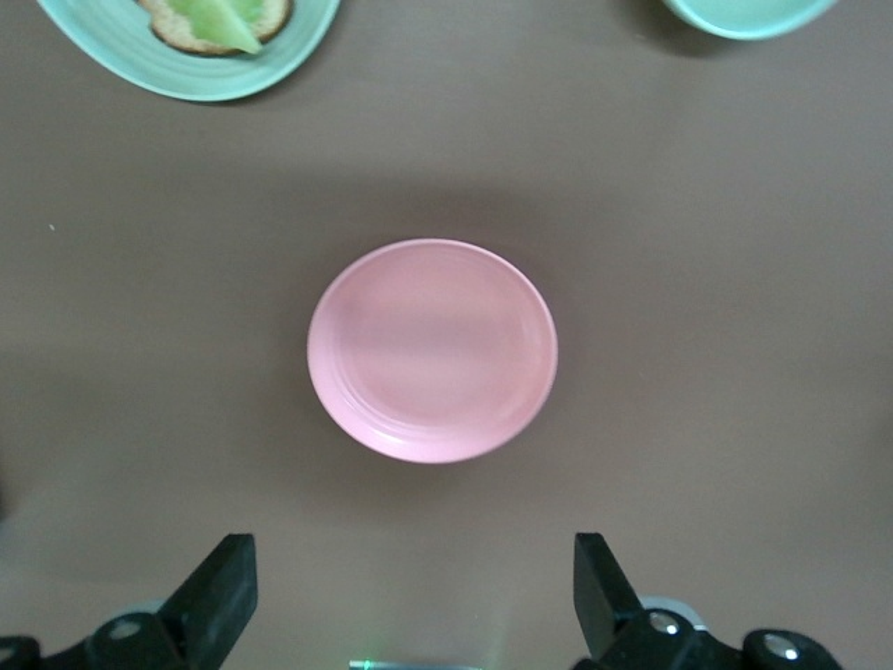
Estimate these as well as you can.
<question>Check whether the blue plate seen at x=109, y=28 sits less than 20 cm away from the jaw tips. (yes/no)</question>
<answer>no</answer>
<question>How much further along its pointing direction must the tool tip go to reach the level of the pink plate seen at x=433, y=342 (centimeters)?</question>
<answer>29.2 cm</answer>
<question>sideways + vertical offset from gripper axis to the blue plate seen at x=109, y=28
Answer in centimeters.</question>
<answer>left: 20.7 cm; up: 24.4 cm</answer>
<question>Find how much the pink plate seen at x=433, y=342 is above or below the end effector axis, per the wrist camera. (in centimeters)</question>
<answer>up: 3.5 cm</answer>
